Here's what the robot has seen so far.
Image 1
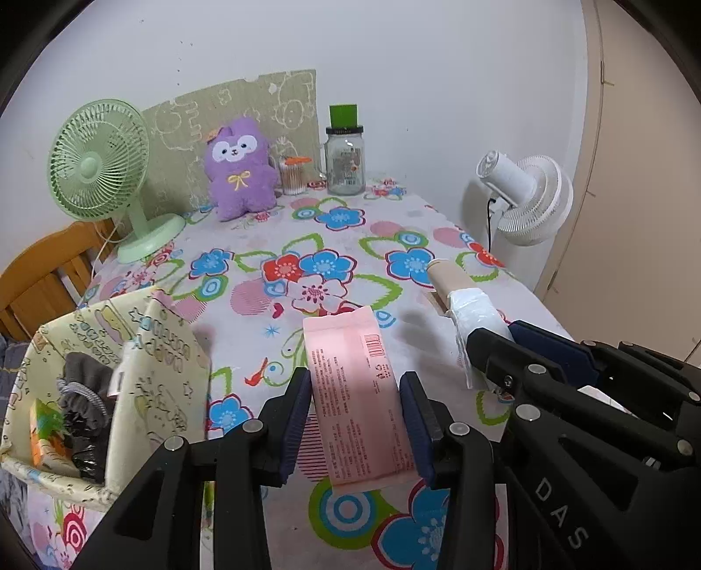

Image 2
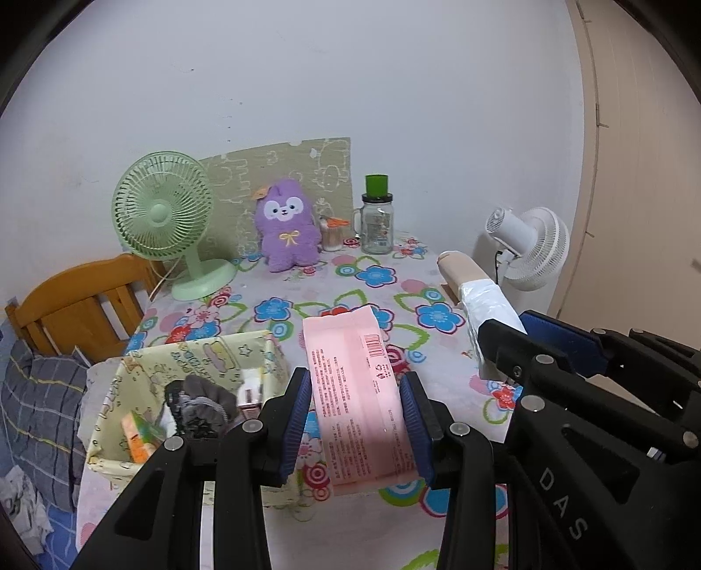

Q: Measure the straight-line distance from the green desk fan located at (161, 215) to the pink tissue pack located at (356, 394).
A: 0.472 metres
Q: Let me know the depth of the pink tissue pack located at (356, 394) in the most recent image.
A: 0.116 metres
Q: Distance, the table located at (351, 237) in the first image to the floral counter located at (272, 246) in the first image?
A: 0.117 metres
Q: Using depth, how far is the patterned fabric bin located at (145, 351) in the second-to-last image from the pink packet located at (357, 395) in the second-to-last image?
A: 0.127 metres
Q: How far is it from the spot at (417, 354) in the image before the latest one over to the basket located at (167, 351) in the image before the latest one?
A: 0.201 metres
